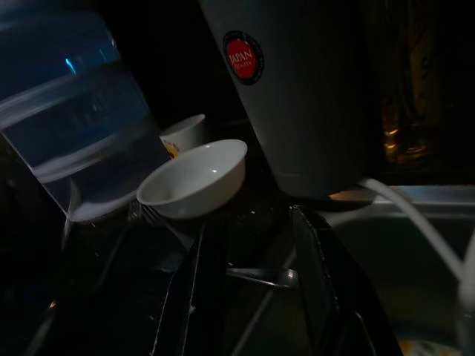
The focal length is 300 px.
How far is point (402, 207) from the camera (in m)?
0.284
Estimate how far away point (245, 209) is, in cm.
35.0
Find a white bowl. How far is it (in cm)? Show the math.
Position in the image: (187, 198)
Endpoints: (150, 206), (243, 159)
Span in the image = sqrt((243 - 150)^2 + (206 - 159)^2) = 104 px
Real span ≈ 12.4 cm
Distance from the camera = focal length * real span / span in the image = 300 * 12.4 / 104 = 35.8 cm
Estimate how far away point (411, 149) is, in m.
0.302
